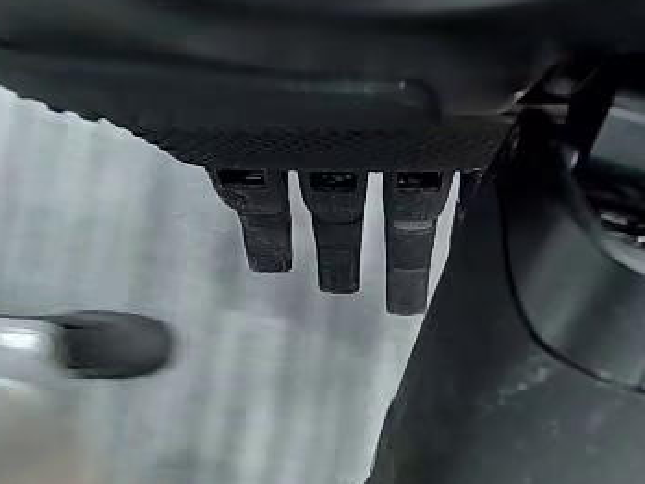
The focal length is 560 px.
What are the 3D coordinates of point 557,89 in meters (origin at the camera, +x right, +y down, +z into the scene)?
(0.025, -0.016, 0.058)

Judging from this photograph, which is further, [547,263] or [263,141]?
[263,141]

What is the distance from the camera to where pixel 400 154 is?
87mm

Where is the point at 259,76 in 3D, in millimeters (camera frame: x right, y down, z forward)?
(-7, -19, 65)

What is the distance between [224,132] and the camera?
8.2cm

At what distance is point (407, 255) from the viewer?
157mm

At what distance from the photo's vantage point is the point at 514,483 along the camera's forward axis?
0.063m

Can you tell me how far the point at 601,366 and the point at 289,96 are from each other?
0.152ft

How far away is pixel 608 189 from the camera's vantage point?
2.11 inches

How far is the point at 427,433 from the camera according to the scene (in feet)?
0.225

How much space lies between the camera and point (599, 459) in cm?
5.9

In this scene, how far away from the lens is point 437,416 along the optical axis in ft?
0.221

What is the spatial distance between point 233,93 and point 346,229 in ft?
0.270

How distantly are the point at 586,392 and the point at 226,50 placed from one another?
0.053 metres

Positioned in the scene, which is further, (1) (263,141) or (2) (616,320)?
(1) (263,141)

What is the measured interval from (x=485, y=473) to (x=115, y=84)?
0.063 metres

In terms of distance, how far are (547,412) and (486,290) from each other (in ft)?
0.049

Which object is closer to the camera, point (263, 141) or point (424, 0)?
point (424, 0)

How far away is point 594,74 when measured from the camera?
0.055 metres

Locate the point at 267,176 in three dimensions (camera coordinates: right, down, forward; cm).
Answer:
(-1.0, -1.3, 11.1)
